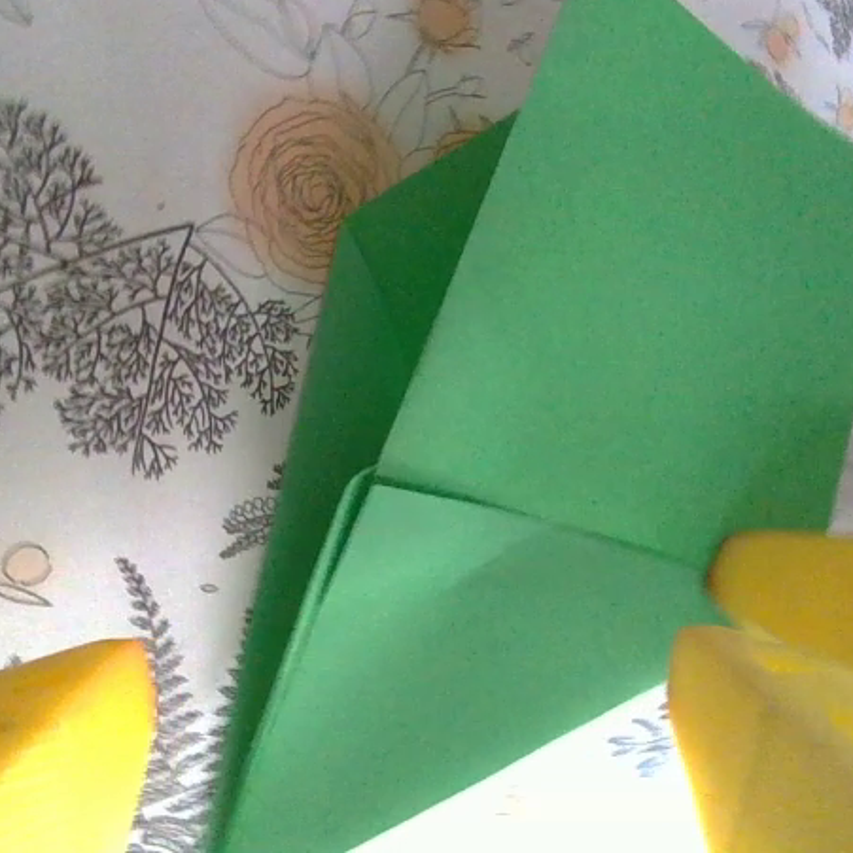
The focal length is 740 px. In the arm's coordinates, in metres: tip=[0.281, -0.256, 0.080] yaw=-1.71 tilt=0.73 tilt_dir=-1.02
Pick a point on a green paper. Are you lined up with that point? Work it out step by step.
Green paper: pixel (640, 375)
Spot straight below the gripper: (226, 571)
Offset right in the picture ≈ 0.067 m
Offset up in the picture ≈ 0.038 m
Picture right, in the arm's axes = (cos(yaw), sin(yaw)) = (cos(-1.71), sin(-1.71)) = (-0.139, -0.990)
Picture up, in the arm's axes = (-sin(yaw), cos(yaw)) = (0.990, -0.139)
Move = offset right * picture right + offset up * picture up = 0.067 * (-0.139, -0.990) + 0.038 * (0.990, -0.139) = (0.028, -0.072) m
New position = tip + move = (0.281, -0.256) + (0.028, -0.072) = (0.309, -0.328) m
Distance to move = sqrt(0.028^2 + (-0.072)^2) = 0.077 m
Lined up (within 0.02 m)? 0.077 >= 0.02, so no
